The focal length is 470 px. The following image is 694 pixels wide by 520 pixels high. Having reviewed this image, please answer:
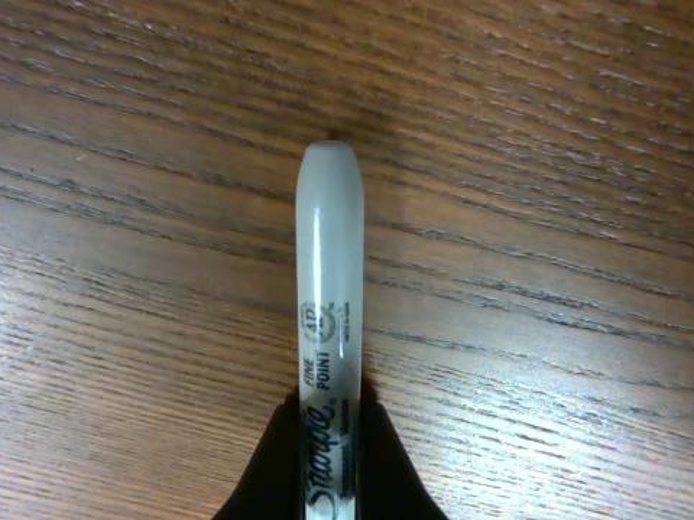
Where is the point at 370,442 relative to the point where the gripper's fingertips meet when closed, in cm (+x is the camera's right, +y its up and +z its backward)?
(0.7, 0.5, 2.0)

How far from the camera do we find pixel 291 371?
91mm

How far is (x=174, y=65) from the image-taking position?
72 millimetres

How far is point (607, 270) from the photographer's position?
0.280 feet

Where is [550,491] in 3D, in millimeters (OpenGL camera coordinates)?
(45, -51, -104)

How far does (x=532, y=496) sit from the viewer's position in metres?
0.10

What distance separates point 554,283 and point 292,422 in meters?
0.05

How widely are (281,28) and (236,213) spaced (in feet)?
0.10

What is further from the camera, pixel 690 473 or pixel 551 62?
pixel 690 473

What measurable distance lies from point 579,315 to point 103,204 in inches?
3.46

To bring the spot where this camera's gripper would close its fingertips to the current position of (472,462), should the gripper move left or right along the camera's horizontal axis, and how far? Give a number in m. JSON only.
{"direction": "right", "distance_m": 0.030}

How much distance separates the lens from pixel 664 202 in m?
0.08

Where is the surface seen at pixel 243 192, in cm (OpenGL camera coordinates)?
(-1.7, 1.1, -7.9)

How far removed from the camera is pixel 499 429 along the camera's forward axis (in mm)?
97

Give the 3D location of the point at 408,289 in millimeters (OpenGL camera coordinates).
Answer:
(11, -5, -86)

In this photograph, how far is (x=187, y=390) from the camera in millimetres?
93

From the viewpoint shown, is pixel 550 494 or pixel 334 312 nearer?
pixel 334 312

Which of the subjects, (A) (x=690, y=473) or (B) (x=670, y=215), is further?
(A) (x=690, y=473)

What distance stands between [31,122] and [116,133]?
1.4 cm

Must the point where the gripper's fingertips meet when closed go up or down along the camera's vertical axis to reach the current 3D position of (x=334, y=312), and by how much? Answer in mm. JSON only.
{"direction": "up", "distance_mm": 25}

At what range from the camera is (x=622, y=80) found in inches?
2.91

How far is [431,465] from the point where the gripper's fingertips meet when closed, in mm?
24

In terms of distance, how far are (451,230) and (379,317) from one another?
0.068ft

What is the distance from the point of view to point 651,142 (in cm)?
7.7

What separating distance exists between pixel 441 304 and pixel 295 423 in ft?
0.11
